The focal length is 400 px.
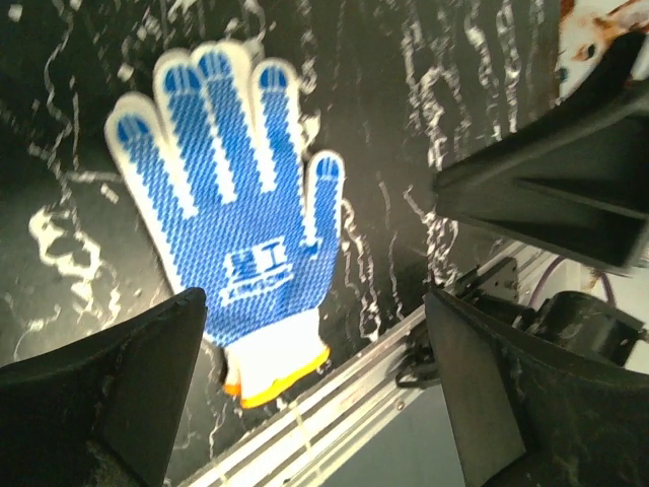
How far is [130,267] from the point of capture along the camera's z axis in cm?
22.9

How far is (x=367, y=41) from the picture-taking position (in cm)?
30.3

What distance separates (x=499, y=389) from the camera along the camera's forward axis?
0.089 metres

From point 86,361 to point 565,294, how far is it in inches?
15.43

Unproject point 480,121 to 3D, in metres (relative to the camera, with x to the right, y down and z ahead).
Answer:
(0.168, -0.130, 0.407)

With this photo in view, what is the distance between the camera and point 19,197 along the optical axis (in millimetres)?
192

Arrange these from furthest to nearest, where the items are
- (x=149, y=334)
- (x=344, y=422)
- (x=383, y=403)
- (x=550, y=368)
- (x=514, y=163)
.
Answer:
(x=383, y=403) > (x=344, y=422) > (x=514, y=163) > (x=149, y=334) > (x=550, y=368)

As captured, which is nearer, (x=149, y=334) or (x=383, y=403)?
(x=149, y=334)

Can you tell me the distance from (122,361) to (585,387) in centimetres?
8.9

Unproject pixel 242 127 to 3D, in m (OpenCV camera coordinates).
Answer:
(-0.045, -0.073, 0.242)

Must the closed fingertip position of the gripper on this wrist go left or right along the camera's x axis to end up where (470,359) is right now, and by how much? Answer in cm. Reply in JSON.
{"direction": "right", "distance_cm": 4.2}

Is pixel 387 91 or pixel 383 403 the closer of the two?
pixel 387 91

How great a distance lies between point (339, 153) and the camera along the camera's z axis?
30.5cm

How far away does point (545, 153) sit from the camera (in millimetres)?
162

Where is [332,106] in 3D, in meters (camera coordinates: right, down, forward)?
(0.011, -0.104, 0.293)

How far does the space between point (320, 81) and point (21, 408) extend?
0.889 ft

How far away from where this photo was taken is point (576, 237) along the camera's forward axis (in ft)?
0.539

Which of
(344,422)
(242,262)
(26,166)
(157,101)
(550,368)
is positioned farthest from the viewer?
(344,422)

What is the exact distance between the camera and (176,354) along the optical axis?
12.1 centimetres

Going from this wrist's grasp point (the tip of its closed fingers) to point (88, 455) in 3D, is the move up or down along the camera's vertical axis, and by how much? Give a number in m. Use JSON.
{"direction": "down", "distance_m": 0.021}

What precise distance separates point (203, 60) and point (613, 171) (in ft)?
0.680

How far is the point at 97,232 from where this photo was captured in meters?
0.216

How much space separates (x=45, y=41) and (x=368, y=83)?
21.2cm

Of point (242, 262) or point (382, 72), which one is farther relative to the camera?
point (382, 72)

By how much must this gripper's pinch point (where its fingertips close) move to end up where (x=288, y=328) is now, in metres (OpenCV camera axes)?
(-0.019, 0.038, 0.131)

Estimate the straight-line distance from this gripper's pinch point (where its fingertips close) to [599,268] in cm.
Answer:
11.6

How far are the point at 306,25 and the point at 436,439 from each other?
0.447 meters
